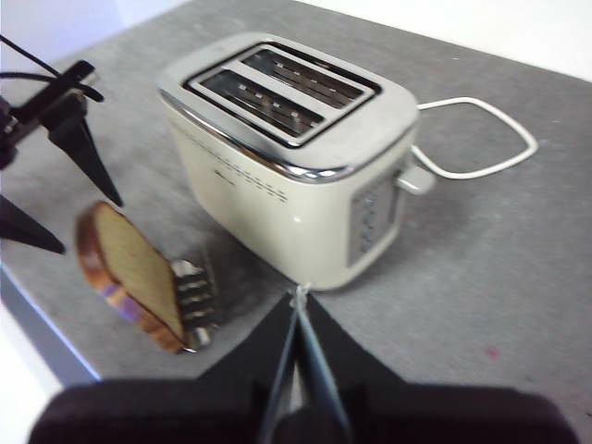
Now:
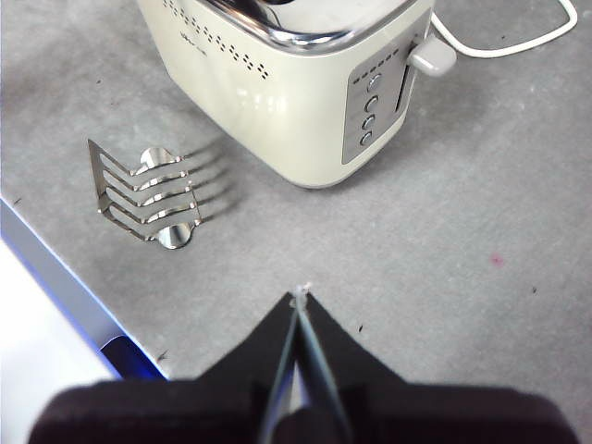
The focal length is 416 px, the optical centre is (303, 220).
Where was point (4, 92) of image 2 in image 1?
[49, 218]
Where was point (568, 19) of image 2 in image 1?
[528, 146]
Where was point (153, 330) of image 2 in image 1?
hidden
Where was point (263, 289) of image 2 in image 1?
hidden
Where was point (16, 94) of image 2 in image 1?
[60, 219]
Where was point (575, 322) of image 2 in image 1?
[574, 409]
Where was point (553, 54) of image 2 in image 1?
[518, 174]
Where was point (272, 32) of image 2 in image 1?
[289, 168]
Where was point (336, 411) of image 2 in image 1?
on the gripper
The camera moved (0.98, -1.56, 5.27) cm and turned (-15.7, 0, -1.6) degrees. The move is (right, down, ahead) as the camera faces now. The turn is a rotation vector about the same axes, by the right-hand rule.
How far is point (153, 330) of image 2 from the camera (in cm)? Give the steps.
In image 1: hidden, so can't triangulate
Estimated depth ≈ 35.4 cm
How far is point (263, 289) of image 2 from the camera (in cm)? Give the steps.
In image 1: hidden, so can't triangulate
Estimated depth ≈ 36.4 cm
